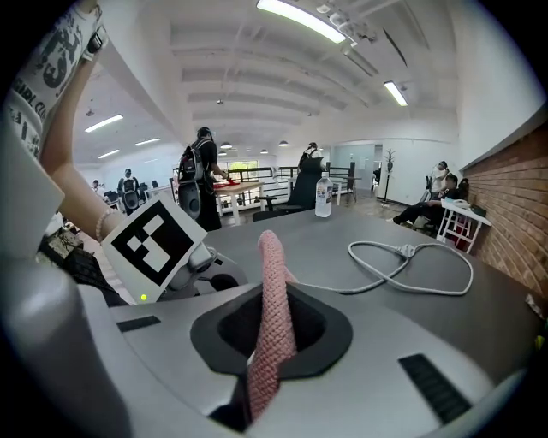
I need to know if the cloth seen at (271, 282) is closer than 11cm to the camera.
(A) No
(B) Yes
(B) Yes
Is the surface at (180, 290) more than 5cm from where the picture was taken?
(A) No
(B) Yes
(B) Yes
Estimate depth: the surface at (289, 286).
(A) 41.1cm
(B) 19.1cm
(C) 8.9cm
(C) 8.9cm
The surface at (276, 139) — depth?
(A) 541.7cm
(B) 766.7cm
(A) 541.7cm
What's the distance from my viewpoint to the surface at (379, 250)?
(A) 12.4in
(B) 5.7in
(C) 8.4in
(A) 12.4in
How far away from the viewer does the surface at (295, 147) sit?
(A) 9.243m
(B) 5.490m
(B) 5.490m
